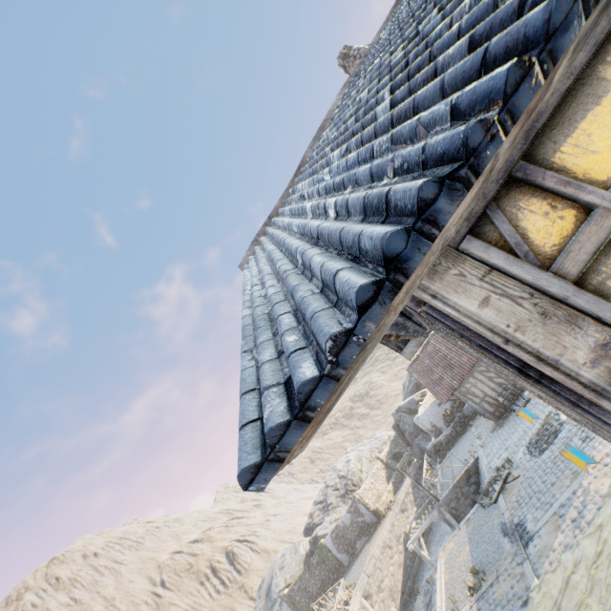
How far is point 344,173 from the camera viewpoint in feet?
7.64

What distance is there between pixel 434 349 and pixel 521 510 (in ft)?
39.6

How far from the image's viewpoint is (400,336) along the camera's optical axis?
2.83 metres

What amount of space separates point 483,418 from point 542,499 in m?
12.5

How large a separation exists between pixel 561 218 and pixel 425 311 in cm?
72

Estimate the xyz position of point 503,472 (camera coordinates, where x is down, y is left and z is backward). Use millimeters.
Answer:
(7383, -8779, -13539)

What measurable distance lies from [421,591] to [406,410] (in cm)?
1728

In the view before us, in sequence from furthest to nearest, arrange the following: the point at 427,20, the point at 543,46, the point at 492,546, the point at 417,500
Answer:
the point at 417,500
the point at 492,546
the point at 427,20
the point at 543,46

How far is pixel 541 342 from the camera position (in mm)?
1304

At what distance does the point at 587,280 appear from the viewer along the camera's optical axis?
126 cm

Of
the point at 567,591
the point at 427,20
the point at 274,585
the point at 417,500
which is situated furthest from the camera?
the point at 274,585

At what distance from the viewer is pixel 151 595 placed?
57656 millimetres

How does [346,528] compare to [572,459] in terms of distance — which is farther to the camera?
[346,528]

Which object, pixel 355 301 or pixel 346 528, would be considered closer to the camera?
pixel 355 301

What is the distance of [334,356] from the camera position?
101 cm

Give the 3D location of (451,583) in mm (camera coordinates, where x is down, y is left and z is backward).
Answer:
(10931, -5719, -12000)

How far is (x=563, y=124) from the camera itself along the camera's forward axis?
1347 mm

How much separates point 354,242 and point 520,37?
0.78m

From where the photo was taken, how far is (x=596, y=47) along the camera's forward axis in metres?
1.29

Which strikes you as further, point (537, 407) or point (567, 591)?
point (537, 407)

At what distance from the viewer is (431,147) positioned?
104 cm

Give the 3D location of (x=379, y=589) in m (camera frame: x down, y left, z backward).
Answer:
(21.02, -5.48, -22.61)

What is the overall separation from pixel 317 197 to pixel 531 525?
13068 mm
